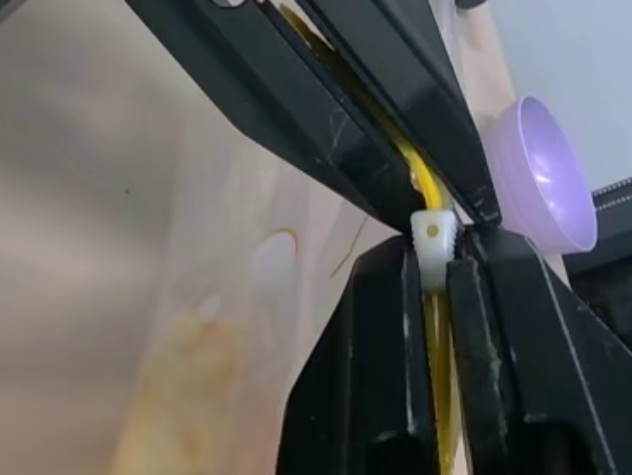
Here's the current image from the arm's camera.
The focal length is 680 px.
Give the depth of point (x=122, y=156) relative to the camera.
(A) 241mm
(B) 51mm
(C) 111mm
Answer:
(A)
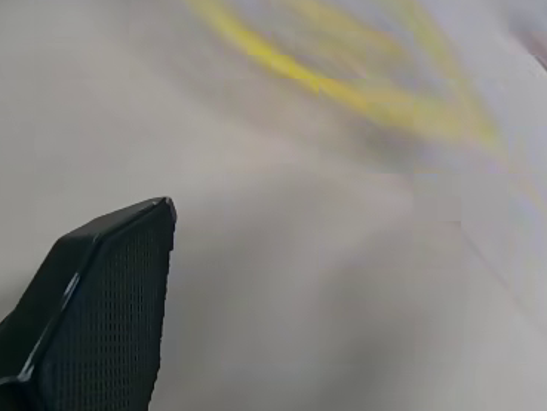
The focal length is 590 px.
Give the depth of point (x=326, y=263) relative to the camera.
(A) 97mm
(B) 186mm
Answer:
(B)
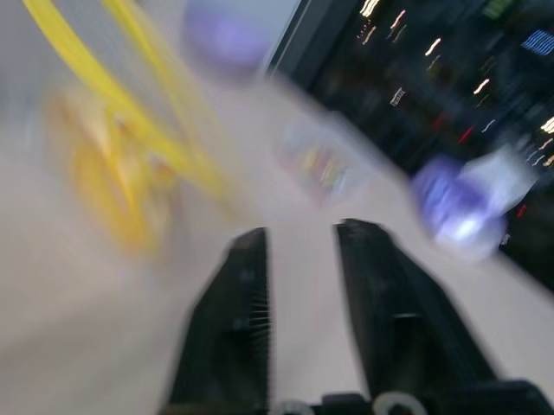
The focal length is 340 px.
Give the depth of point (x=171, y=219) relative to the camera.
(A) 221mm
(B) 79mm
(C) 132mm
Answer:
(A)
